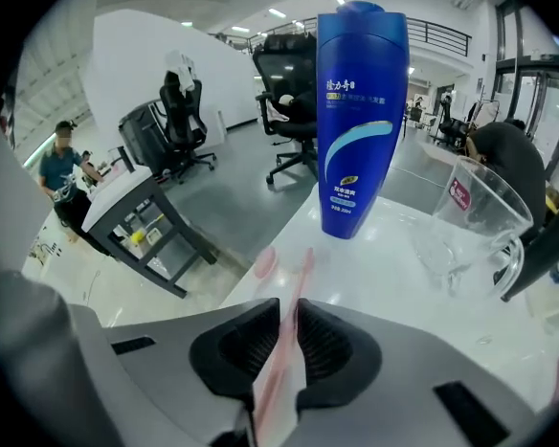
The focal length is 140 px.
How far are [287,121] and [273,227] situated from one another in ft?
2.110

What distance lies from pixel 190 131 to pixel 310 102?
125.8cm

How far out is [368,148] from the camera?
8.1 cm

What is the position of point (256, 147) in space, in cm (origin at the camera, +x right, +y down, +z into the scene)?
(-35.0, -110.2, 199.0)

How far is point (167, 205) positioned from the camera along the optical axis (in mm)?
660

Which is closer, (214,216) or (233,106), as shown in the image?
(214,216)

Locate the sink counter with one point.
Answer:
(400, 267)

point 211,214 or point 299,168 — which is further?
point 299,168

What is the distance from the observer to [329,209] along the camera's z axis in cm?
13.5

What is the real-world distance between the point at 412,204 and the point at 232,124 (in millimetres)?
4571

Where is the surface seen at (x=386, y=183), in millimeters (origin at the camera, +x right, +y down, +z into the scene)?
(894, -350, 1029)

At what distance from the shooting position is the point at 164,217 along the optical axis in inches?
33.79

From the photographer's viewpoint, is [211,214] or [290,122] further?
[211,214]

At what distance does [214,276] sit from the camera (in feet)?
3.298

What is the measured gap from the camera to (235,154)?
6.280 feet

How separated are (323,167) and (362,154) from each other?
0.035 metres

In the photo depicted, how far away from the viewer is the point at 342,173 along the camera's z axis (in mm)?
103

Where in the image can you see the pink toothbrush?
[300, 278]

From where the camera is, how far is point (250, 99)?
3.797 m
